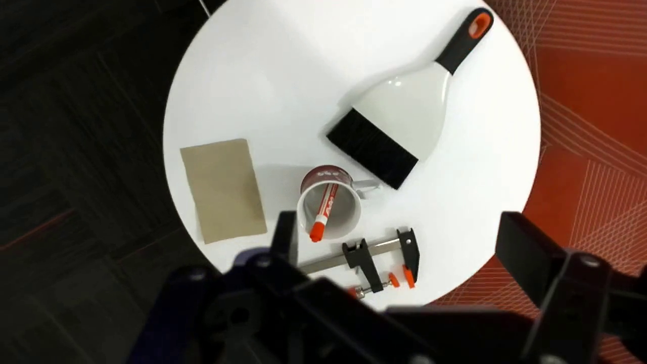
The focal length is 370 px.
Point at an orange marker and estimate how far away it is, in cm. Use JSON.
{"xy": [325, 213], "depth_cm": 53.4}
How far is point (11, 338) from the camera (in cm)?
145.1
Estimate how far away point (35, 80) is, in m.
1.186
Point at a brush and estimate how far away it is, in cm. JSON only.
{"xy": [373, 146], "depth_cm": 58.1}
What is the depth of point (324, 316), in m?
0.084
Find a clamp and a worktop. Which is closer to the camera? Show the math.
Clamp: pixel (366, 263), depth ≈ 63.7 cm
Worktop: pixel (227, 101), depth ≈ 56.0 cm
Depths: 56.0 < 63.7
Closer: worktop
